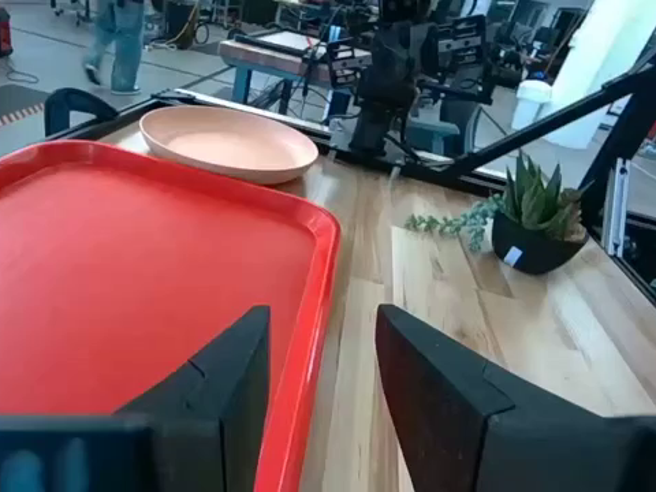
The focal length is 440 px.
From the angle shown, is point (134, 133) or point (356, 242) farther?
point (134, 133)

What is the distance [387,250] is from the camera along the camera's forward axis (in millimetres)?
508

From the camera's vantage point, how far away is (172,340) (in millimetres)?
304

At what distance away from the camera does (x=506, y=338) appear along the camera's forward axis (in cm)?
41.8

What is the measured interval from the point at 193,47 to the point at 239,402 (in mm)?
5778

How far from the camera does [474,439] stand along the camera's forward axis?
0.211ft

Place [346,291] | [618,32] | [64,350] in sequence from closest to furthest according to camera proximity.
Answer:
[64,350] → [346,291] → [618,32]

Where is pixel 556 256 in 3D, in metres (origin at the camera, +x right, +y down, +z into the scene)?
(0.257, 0.012, 0.522)

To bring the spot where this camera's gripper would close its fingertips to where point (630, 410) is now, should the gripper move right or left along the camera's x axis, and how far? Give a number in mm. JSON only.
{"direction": "right", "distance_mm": 241}

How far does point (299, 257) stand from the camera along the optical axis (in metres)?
0.446

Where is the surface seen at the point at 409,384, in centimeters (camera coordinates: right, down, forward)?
(1.5, 2.7, 8.6)

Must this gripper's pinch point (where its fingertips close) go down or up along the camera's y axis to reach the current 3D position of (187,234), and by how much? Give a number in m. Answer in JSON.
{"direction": "up", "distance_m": 0.031}

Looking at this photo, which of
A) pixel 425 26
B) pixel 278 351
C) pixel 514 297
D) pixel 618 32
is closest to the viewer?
pixel 278 351

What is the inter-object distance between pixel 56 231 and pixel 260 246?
0.188m

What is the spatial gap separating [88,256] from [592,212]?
0.738 m

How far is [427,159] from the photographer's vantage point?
78.5 cm

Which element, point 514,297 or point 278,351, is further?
point 514,297

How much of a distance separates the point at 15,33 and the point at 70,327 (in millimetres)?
5245

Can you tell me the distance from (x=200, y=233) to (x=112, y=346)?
17.2 cm

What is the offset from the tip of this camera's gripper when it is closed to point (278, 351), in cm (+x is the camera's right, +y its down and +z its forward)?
(-3.7, 5.8, 21.3)

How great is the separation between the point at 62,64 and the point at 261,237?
4.094 m

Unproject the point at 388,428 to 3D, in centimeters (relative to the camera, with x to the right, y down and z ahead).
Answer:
(3.9, 12.0, 29.4)

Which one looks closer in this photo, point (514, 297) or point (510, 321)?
point (510, 321)

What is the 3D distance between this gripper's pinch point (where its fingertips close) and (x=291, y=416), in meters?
0.170

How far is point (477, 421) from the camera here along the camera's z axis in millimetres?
64

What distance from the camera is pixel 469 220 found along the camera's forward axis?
0.577m

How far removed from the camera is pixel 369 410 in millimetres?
302
